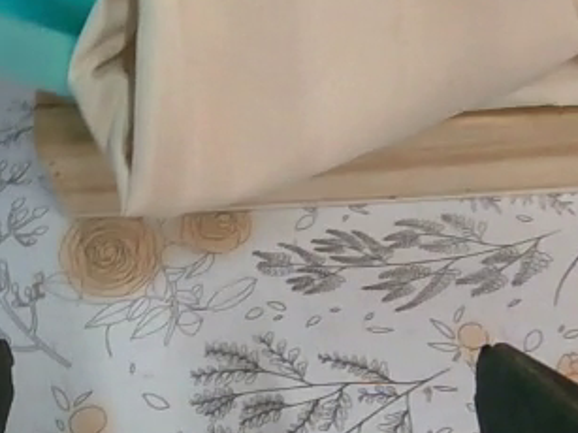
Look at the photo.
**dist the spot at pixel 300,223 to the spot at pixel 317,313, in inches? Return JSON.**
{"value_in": 1.5}

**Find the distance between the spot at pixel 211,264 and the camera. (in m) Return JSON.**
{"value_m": 0.303}

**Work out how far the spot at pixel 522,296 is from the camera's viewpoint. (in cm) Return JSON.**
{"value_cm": 30.0}

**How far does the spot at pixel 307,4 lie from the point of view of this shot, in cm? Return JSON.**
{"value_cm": 22.2}

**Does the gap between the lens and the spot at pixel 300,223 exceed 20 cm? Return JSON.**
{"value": true}

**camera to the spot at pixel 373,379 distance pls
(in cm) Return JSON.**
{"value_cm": 28.4}

